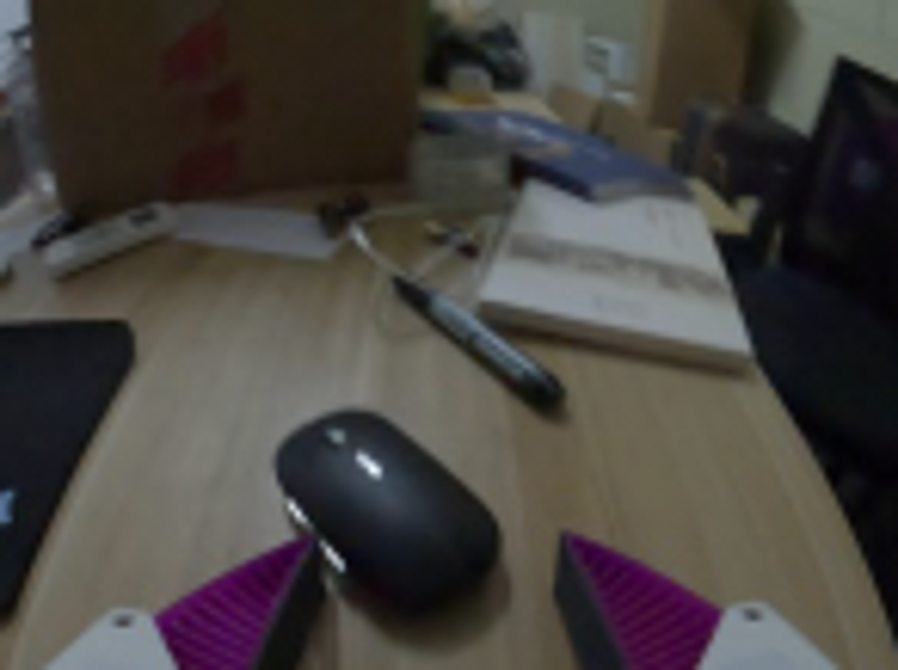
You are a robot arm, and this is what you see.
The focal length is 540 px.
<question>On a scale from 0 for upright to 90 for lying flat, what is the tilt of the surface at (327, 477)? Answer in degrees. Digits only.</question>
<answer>67</answer>
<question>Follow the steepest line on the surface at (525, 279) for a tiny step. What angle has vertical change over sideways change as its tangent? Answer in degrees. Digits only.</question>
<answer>2</answer>
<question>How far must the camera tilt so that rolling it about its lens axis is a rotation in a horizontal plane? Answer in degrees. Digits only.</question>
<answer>54</answer>
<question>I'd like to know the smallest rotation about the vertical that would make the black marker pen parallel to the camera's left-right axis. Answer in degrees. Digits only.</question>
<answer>53</answer>
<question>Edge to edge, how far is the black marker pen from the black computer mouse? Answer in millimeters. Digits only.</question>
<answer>78</answer>
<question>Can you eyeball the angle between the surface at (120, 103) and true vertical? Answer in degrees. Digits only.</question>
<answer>1</answer>
